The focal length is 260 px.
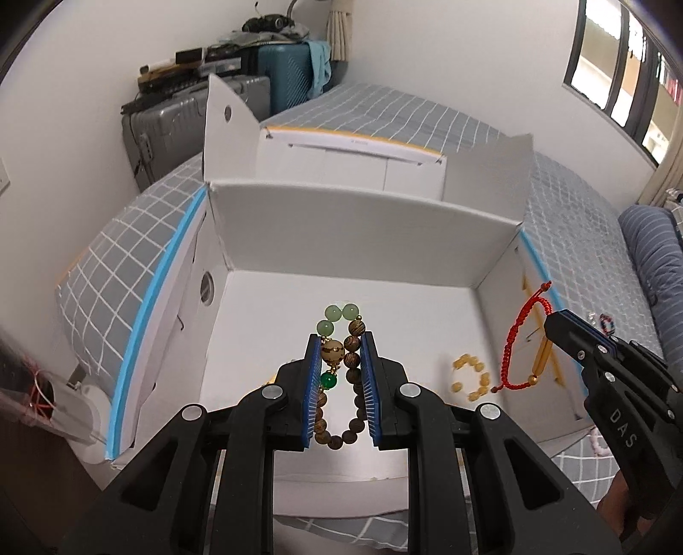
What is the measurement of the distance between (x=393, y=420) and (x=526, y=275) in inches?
9.92

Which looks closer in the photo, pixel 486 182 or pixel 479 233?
pixel 479 233

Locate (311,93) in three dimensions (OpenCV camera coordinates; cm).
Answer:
(-10.9, -73.4, 83.9)

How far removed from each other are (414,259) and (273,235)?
0.155 m

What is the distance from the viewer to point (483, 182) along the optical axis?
32.3 centimetres

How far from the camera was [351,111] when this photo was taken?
2.617 feet

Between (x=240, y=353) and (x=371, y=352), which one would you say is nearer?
(x=371, y=352)

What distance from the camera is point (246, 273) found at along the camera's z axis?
0.970 ft

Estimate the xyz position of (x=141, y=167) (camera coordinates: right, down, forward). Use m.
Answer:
(-0.555, -0.317, 0.530)

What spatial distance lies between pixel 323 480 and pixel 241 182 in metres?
0.270

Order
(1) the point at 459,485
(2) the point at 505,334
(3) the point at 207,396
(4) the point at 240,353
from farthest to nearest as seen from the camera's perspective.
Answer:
(2) the point at 505,334 > (4) the point at 240,353 > (3) the point at 207,396 > (1) the point at 459,485

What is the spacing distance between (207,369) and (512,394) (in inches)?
12.78

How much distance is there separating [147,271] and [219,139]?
18.8 cm

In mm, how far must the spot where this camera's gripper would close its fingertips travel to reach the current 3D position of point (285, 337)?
139

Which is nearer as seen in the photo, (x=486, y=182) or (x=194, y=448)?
(x=194, y=448)

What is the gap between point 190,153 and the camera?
1.784 ft

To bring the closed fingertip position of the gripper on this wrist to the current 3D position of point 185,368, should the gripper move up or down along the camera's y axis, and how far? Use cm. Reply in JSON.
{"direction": "down", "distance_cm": 3.8}

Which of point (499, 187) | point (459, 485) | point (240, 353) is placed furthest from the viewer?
point (499, 187)

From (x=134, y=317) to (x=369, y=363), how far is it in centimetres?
28.8

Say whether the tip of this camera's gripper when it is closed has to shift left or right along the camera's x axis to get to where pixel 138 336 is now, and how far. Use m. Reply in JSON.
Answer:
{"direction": "left", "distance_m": 0.117}

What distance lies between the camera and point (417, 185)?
0.442 meters

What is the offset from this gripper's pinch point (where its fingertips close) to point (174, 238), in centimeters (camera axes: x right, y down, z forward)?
(-12.0, -6.6, 3.3)

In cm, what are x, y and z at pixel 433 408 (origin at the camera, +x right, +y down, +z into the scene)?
(2.7, 3.7, 6.6)

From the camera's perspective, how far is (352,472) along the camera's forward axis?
0.602 feet

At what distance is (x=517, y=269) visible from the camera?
24.6 centimetres

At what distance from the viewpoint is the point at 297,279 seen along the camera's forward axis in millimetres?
301

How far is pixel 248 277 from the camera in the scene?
0.293m
